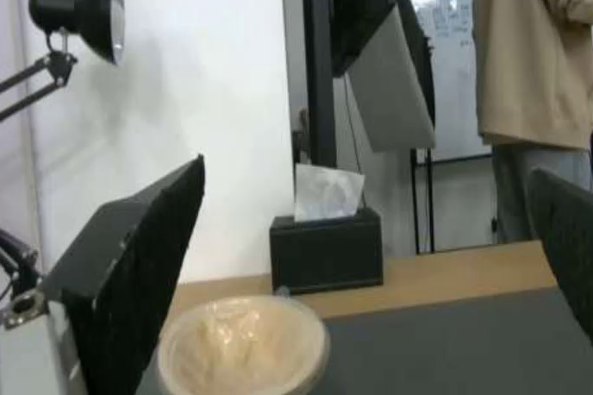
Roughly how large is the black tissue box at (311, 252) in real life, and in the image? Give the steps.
Real size ≈ 19.5 cm
Edge pixels: (270, 257), (381, 246)
Size in the image = √((381 − 270)² + (257 − 246)²) = 112 px
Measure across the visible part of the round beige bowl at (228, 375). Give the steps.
Real size ≈ 13.8 cm
Edge pixels: (159, 375), (320, 375)
Size in the image = 320 − 159 = 161 px
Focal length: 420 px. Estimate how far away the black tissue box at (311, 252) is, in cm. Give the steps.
Depth = focal length × real size / size in the image = 420 × 19.5 / 112 = 73.1 cm
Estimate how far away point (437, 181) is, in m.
3.02
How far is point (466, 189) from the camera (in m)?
3.04
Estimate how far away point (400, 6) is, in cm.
180.2
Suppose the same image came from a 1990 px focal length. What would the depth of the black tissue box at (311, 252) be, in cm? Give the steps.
Depth = focal length × real size / size in the image = 1990 × 19.5 / 112 = 346.5 cm
